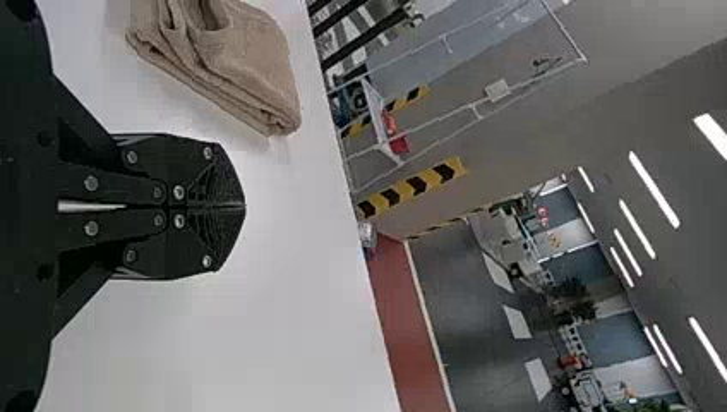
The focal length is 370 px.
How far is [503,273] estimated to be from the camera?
7751 millimetres

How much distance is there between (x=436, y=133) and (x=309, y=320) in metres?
2.101

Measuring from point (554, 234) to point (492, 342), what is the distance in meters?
7.991

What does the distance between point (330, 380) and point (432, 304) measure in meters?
3.132

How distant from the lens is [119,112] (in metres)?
0.306

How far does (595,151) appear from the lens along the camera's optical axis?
245.8 centimetres

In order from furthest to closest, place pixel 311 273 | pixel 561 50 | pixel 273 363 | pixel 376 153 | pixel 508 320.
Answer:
pixel 508 320 → pixel 376 153 → pixel 561 50 → pixel 311 273 → pixel 273 363

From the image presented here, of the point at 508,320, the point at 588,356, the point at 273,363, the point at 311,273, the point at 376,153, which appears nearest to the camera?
the point at 273,363

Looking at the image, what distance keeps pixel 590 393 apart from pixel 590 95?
805.0cm

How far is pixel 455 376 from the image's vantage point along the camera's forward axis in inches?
122.30

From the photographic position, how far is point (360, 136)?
269.0 centimetres

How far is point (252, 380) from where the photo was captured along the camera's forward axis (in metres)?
0.308

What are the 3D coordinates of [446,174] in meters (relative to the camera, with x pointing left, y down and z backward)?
(-0.476, -0.185, -2.287)

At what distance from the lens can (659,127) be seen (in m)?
2.352

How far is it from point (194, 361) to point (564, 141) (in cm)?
242.0

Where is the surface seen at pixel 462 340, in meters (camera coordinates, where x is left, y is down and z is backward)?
(-0.913, 1.338, -3.645)

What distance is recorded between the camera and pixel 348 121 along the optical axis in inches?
111.30

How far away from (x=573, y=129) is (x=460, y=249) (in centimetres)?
325.6

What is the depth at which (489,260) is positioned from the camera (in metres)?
7.037

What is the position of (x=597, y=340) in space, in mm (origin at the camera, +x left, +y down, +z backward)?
(-7433, 4433, -12009)

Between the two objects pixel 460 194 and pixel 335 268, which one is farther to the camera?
pixel 460 194

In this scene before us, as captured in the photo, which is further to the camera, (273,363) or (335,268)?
(335,268)
